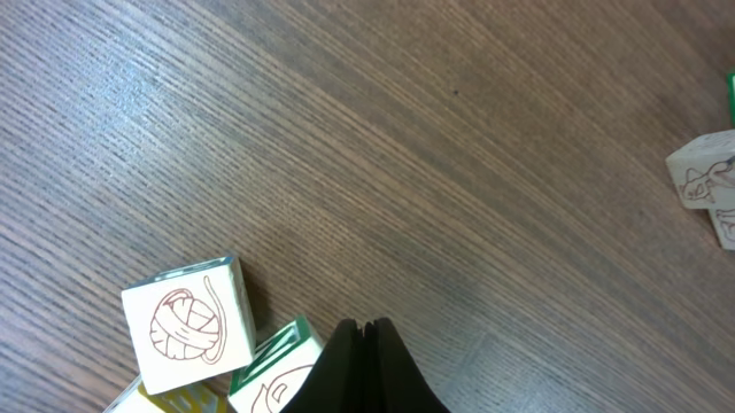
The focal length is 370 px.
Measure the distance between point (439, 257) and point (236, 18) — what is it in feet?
0.395

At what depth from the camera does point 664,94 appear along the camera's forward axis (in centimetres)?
18.6

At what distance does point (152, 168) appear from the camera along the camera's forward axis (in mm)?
128

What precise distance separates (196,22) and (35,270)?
0.099 meters

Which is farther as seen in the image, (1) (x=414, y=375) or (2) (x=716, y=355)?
(2) (x=716, y=355)

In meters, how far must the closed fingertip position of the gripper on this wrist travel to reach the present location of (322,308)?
0.050

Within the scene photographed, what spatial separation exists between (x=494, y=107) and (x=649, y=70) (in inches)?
3.61

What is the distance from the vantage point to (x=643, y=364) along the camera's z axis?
0.180 metres

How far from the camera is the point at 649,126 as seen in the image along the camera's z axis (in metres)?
0.184

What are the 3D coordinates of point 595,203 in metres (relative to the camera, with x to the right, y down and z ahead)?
(0.107, -0.002, 0.175)

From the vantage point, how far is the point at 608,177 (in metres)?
0.177

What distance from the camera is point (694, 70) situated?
0.191 metres

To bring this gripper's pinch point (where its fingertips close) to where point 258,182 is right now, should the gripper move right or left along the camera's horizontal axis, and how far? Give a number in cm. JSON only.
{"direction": "left", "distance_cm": 3.9}

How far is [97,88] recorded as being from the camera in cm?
12.4

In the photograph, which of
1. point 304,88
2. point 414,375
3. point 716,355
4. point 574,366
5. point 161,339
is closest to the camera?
point 414,375

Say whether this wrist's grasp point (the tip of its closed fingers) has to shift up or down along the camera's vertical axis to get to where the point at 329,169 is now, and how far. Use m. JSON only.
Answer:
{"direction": "up", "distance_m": 0.049}

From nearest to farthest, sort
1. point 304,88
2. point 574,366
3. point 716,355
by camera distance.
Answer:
point 304,88 < point 574,366 < point 716,355

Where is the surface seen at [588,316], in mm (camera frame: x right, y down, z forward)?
(103, 51, 173)

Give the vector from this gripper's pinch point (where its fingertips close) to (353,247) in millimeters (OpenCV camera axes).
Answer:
(-5, -18, 50)

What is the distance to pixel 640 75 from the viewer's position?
18.3 cm

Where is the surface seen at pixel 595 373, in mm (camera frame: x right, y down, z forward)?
(107, 78, 173)

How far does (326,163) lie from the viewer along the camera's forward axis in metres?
0.143

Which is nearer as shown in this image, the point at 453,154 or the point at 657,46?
the point at 453,154

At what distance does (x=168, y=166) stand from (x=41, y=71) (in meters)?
0.049

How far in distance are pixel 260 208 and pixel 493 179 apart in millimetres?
98

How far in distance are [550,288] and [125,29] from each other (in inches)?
7.75

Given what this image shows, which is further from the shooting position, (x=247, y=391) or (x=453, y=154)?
(x=453, y=154)
